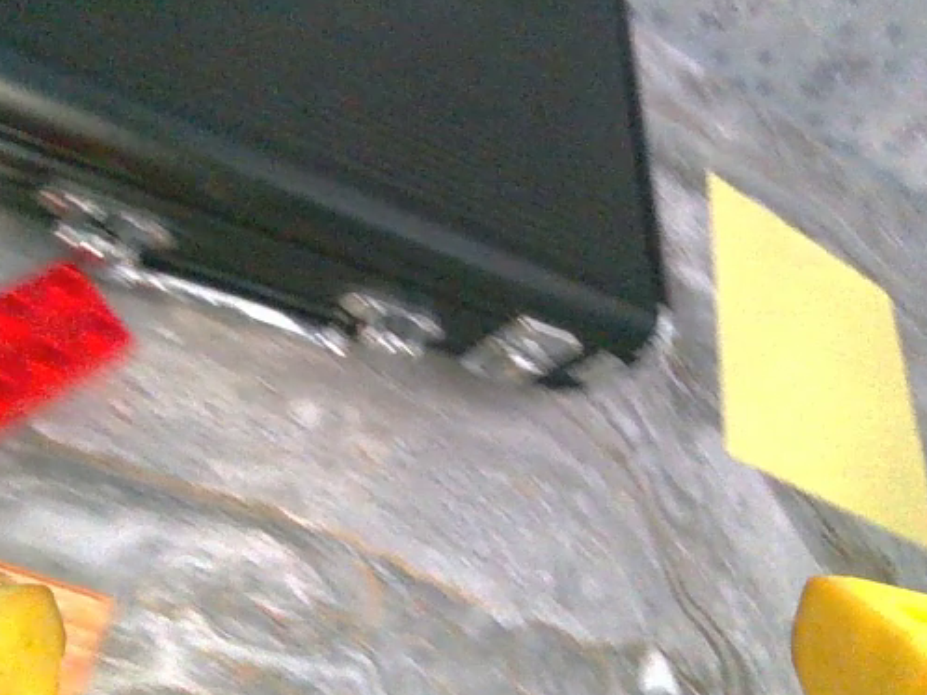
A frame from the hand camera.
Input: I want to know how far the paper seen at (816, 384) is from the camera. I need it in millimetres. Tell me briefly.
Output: Estimated at 440 millimeters.
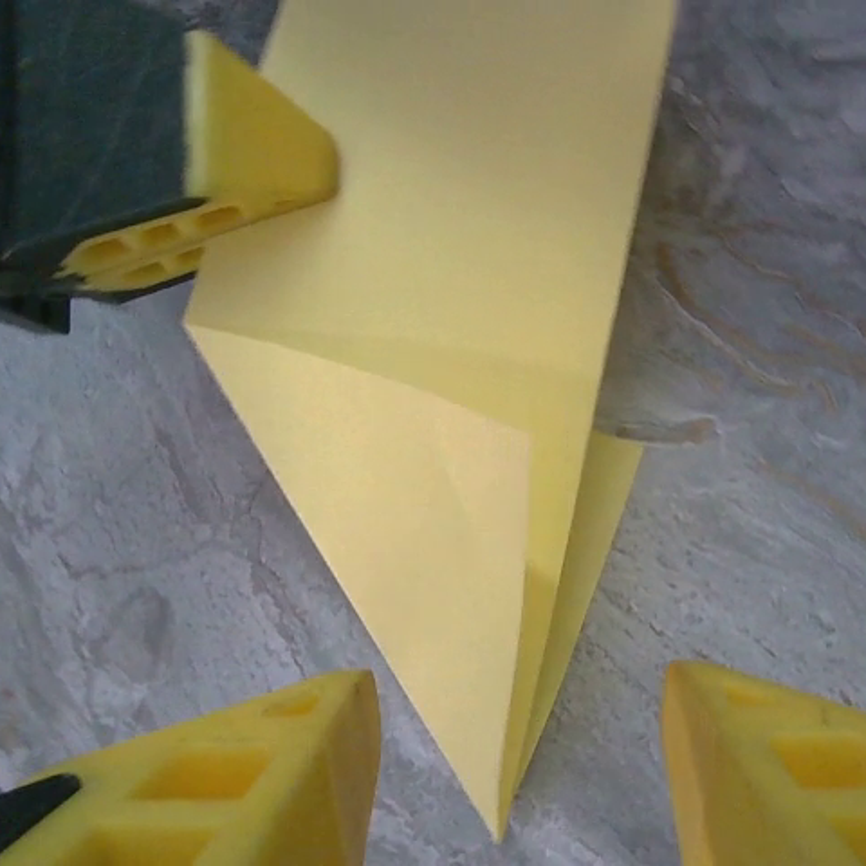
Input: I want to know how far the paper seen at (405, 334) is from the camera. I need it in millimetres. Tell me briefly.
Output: Estimated at 166 millimeters.
